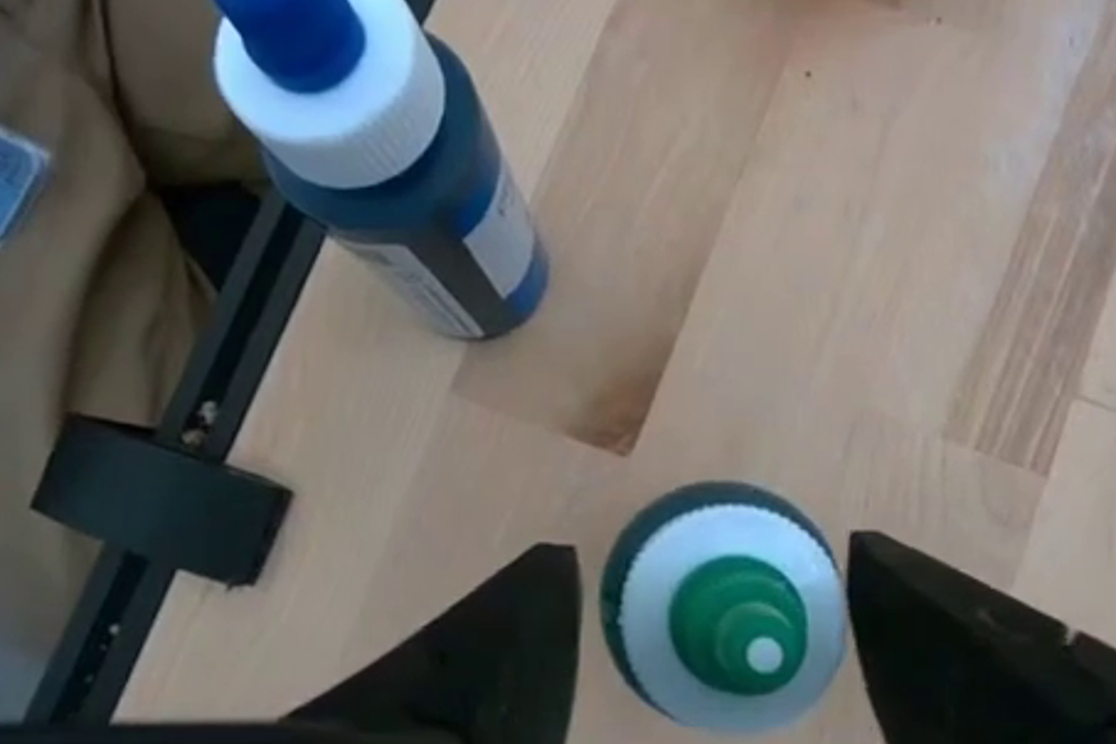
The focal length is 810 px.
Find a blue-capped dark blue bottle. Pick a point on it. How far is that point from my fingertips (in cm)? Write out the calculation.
Where the fingertips would meet: pixel (717, 564), depth ≈ 10.9 cm
Blue-capped dark blue bottle: pixel (348, 89), depth ≈ 10.4 cm
Forward = object depth − fingertip depth = 10.4 − 10.9 = -0.5 cm
Right of the fingertips ≈ -4.8 cm
Down from the fingertips ≈ -6.2 cm
Straight-line distance = √(forward² + right² + down²) = √((-0.5)² + (-4.8)² + (-6.2)²) = 7.9 cm
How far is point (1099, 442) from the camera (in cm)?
18.9
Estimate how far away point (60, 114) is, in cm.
34.6
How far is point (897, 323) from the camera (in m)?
0.194
